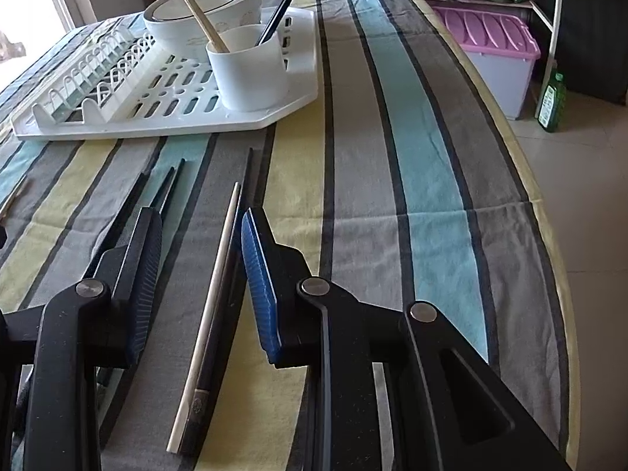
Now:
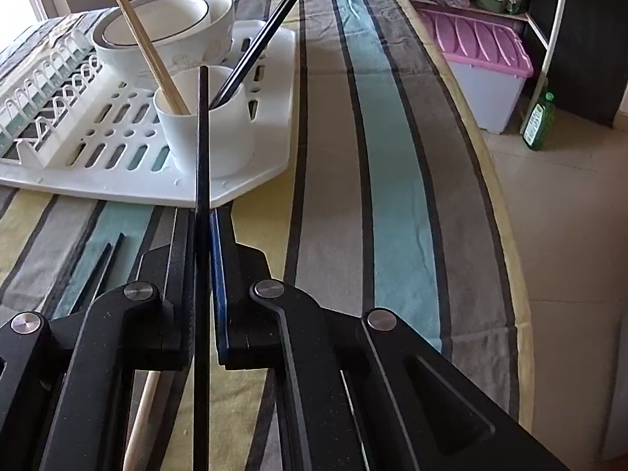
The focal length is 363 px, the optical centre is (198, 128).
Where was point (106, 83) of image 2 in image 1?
[155, 60]
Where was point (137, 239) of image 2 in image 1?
[197, 161]
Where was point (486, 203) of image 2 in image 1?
[486, 116]
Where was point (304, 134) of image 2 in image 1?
[328, 79]
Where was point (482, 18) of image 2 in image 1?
[489, 9]
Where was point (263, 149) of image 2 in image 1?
[296, 87]
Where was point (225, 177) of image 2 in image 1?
[267, 107]
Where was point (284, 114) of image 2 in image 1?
[311, 64]
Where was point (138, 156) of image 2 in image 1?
[191, 105]
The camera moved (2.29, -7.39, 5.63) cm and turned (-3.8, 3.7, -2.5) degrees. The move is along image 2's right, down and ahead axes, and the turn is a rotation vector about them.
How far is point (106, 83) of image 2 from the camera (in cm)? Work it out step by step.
Match in image 1: (155, 60)
Lens distortion: small
With the camera's turn undone = (155, 60) rotated by (3.8, -3.7, 2.5) degrees = (134, 32)
Parallax in y = 32 - 83 = -51 px
Pixels from centre = 32 - 128 = -96 px
Depth = (focal length * move down - pixels from centre * move ahead) / parallax = (363 * (-7.39) - (-96) * 5.63) / (-51) = (-2682.57 - (-540.48)) / (-51) = -2142.09 / (-51) = 42.0 cm
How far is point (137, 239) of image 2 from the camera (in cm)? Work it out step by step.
Match in image 1: (197, 161)
Lens distortion: small
With the camera's turn undone = (197, 161) rotated by (3.8, -3.7, 2.5) degrees = (173, 136)
Parallax in y = 136 - 239 = -103 px
Pixels from centre = 136 - 128 = 8 px
Depth = (focal length * move down - pixels from centre * move ahead) / parallax = (363 * (-7.39) - 8 * 5.63) / (-103) = (-2682.57 - 45.04) / (-103) = -2727.61 / (-103) = 26.5 cm
